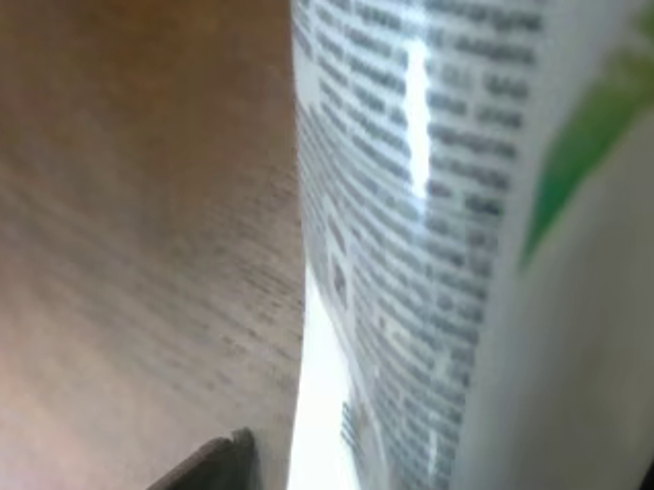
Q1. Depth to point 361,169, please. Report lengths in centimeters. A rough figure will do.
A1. It's roughly 7 centimeters from the lens.

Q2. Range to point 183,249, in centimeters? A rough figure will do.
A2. It's roughly 16 centimeters from the lens.

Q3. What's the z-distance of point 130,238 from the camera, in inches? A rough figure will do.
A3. Roughly 7 inches from the viewpoint.

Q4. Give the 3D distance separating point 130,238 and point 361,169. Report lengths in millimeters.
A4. I get 110 millimeters.

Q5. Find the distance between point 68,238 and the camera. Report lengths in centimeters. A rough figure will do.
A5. Its depth is about 19 centimeters.

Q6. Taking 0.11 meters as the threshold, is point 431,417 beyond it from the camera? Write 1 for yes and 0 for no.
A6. 0

